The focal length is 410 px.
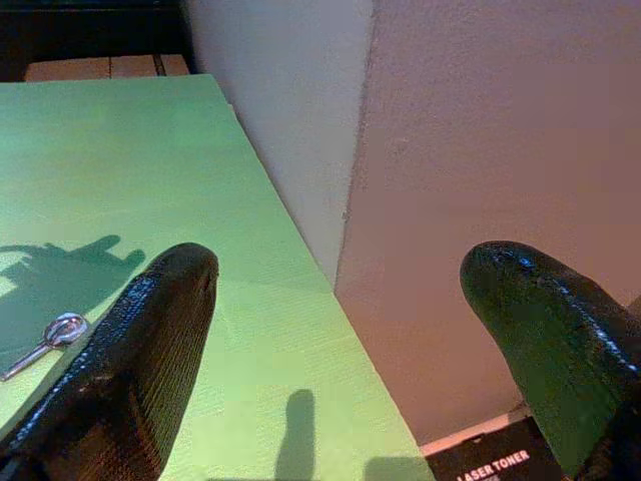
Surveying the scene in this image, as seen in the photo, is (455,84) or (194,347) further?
(455,84)

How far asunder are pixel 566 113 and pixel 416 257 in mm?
130

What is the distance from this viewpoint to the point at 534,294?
2.95 inches

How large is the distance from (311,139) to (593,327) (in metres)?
0.222

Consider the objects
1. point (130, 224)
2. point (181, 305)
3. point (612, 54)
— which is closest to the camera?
point (181, 305)

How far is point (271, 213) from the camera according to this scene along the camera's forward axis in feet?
1.146

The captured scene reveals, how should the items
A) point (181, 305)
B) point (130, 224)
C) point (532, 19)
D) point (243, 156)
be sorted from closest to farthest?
point (181, 305), point (532, 19), point (130, 224), point (243, 156)

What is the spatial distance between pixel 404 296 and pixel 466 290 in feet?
0.739

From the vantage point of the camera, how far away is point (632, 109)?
26.3 centimetres

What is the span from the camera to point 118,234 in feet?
1.034

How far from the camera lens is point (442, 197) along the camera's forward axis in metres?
0.259

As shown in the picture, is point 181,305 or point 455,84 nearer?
point 181,305

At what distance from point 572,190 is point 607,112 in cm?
6.4

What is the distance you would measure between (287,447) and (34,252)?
232 mm

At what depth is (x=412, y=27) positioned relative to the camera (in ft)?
0.585

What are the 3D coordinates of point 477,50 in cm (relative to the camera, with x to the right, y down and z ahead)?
(7.8, -9.1, 19.6)

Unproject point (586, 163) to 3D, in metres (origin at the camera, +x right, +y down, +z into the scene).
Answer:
(0.191, -0.053, 0.285)

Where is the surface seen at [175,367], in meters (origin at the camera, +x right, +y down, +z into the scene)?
(-0.026, 0.024, 0.074)

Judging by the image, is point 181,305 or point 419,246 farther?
point 419,246

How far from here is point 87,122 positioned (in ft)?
1.468

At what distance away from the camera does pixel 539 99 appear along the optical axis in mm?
230

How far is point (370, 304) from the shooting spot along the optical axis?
31.3 cm
